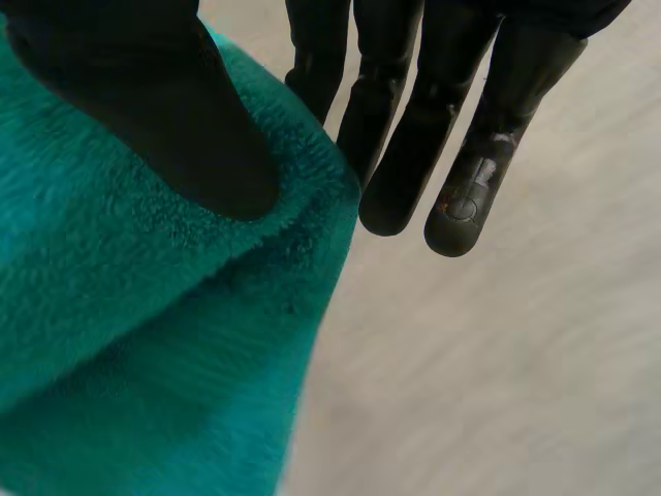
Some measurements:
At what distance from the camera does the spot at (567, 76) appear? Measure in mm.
516
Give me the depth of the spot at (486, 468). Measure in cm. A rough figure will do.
54
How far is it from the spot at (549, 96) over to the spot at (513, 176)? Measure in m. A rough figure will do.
0.11
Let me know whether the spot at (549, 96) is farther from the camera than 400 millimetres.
Yes
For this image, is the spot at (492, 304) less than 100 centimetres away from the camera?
Yes
